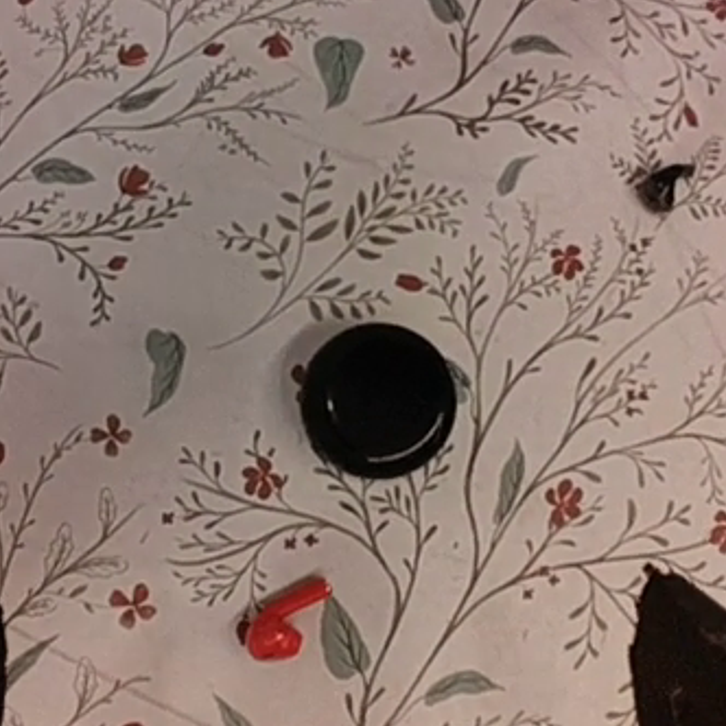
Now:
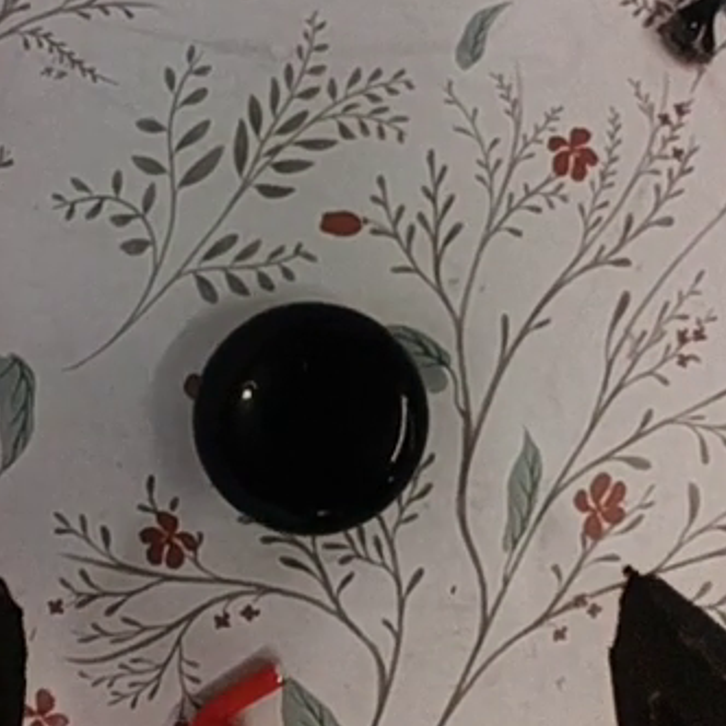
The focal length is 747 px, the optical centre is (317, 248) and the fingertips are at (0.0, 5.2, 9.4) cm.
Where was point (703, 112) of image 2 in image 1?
[661, 246]
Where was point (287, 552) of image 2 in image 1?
[344, 498]
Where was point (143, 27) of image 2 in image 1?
[292, 131]
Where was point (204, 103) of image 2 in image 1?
[328, 190]
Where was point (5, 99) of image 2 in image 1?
[189, 159]
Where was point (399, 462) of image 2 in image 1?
[433, 435]
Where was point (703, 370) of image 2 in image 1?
[644, 420]
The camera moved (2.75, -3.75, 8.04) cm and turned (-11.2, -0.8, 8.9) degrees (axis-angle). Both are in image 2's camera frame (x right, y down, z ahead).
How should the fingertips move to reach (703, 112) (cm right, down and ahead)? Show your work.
In image 1: (661, 246)
Lens distortion: too large to triangulate
Depth: about 18.6 cm
Right of the camera: about 10.7 cm
Down from the camera: about -3.8 cm
Offset = (right, down, depth) - fingertips = (10.7, -3.8, 18.6) - (0.0, 5.2, 9.4) = (10.7, -9.0, 9.2) cm
Is that point where the fingertips would close? no
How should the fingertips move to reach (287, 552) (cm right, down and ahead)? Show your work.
In image 1: (344, 498)
Lens distortion: large, but it has little effect on this depth
With the camera's turn undone = (344, 498) rotated by (11.2, 0.8, -8.9) degrees = (379, 337)
Disparity in y = 337 - 552 = -215 px
Pixels from centre = 337 - 248 = 89 px
Depth = (focal length * move down - pixels from centre * move ahead) / disparity = (747 * (-3.75) - 89 * 8.04) / (-215) = (-2801.25 - 715.56) / (-215) = -3516.81 / (-215) = 16.4 cm
Right of the camera: about -0.7 cm
Down from the camera: about 7.1 cm
Offset = (right, down, depth) - fingertips = (-0.7, 7.1, 16.4) - (0.0, 5.2, 9.4) = (-0.7, 1.9, 7.0) cm
Is that point where the fingertips would close? no
